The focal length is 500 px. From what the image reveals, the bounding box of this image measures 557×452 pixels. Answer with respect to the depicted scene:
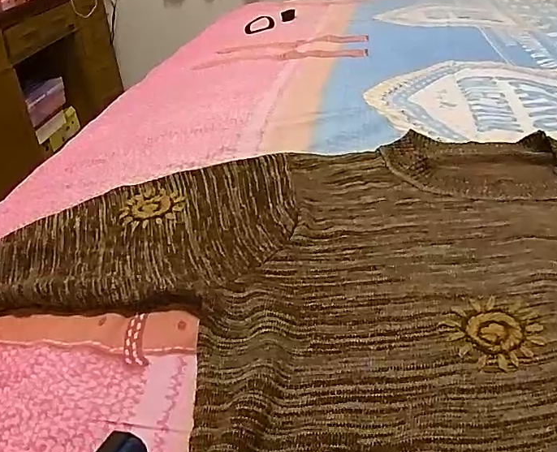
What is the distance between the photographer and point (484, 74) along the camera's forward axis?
1.903 feet

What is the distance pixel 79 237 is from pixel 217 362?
17.1 cm

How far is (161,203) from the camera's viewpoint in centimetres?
37.9

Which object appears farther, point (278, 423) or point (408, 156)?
point (408, 156)

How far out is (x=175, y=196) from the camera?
0.39 metres

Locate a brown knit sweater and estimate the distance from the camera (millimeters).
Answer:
(469, 384), 209 millimeters

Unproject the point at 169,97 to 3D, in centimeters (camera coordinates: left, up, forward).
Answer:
(14.3, 16.6, 62.2)

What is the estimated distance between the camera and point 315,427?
0.673 ft

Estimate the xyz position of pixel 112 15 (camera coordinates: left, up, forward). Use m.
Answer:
(0.819, 1.023, 2.167)

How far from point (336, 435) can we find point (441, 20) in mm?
904

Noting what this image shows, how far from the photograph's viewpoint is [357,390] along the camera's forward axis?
21.8 centimetres

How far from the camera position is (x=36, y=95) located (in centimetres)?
174.3

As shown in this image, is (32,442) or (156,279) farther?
(156,279)

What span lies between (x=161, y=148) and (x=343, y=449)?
1.172 feet

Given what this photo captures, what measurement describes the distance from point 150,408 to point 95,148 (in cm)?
36.0

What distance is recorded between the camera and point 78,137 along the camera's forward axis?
1.906 ft

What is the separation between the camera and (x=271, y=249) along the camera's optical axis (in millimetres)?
320

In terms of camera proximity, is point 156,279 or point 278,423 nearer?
point 278,423
